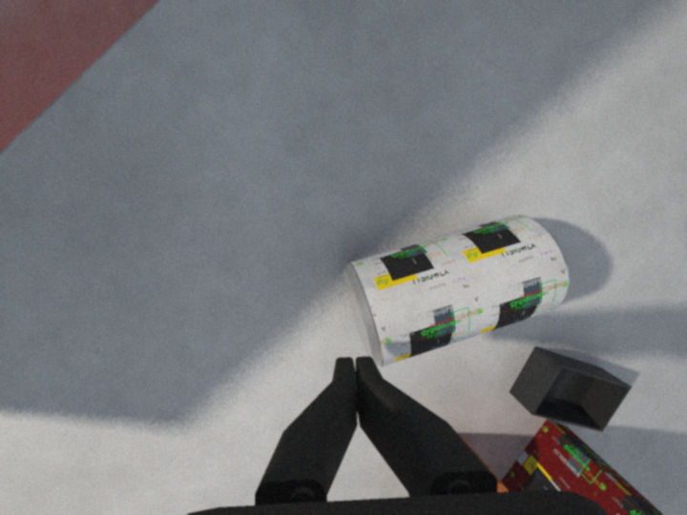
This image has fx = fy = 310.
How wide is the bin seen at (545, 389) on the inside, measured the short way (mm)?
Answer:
About 44 millimetres.
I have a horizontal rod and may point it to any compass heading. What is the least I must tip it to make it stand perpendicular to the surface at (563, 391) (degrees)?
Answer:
About 90 degrees.
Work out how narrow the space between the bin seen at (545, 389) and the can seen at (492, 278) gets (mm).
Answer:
About 72 millimetres.
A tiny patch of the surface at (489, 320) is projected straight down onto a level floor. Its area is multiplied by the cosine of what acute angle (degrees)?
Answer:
About 20 degrees.
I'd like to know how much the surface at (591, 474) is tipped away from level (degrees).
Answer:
About 90 degrees.
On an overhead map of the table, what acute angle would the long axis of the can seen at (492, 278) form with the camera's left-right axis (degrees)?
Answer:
About 14 degrees.
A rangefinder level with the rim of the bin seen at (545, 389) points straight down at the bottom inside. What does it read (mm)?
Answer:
About 25 millimetres.
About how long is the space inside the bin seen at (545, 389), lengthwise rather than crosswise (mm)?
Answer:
About 79 millimetres.
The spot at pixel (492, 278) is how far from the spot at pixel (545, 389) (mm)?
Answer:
About 149 millimetres.
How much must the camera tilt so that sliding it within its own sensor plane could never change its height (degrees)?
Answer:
About 19 degrees.
